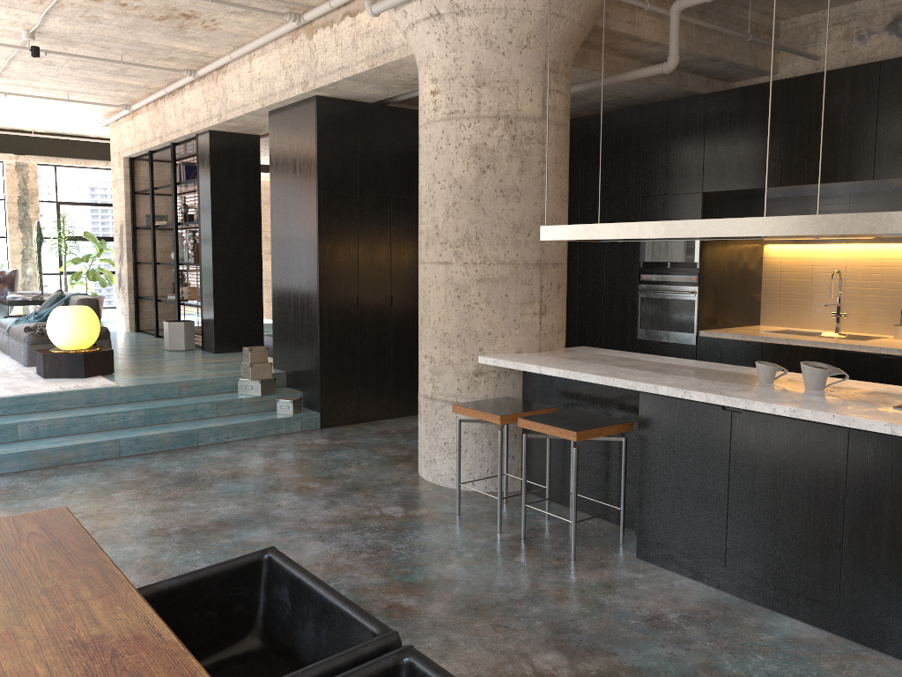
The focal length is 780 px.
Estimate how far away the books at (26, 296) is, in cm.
994.6
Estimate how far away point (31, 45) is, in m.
7.22
